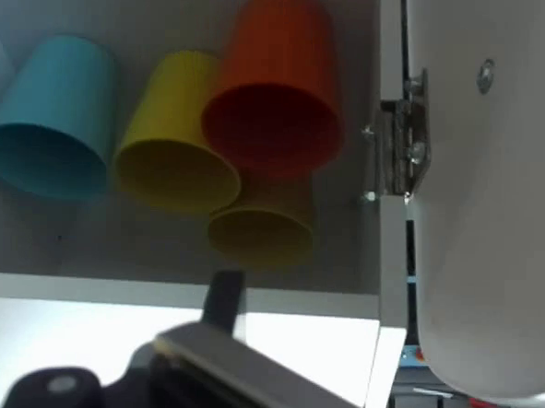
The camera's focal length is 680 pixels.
Is the orange cup at column 279, row 41 further back in the scene than the point at column 190, row 365?
a) Yes
b) No
a
hey which is further back, the point at column 65, row 207 or the light-blue cup at column 54, row 99
a) the point at column 65, row 207
b) the light-blue cup at column 54, row 99
a
Give me the depth of the yellow cups at column 174, row 107.
a) 1418 mm
b) 2665 mm
c) 755 mm
d) 402 mm
d
How far into the scene is the point at column 5, row 202, counting from the camera?
a) 894 mm
b) 233 mm
c) 457 mm
c
the point at column 368, row 23 further from lens than the point at column 53, row 305
a) Yes
b) No
a
